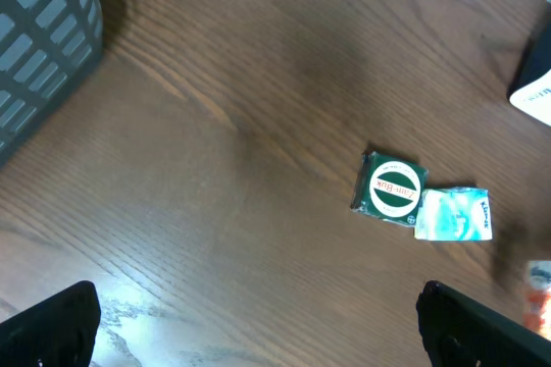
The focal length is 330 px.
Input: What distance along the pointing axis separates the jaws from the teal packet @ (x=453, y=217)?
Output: 0.214 meters from the fingertips.
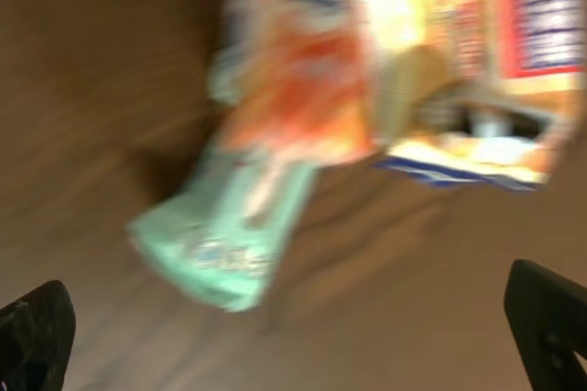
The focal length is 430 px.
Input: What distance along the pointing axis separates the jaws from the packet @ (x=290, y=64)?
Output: 0.077 meters from the fingertips.
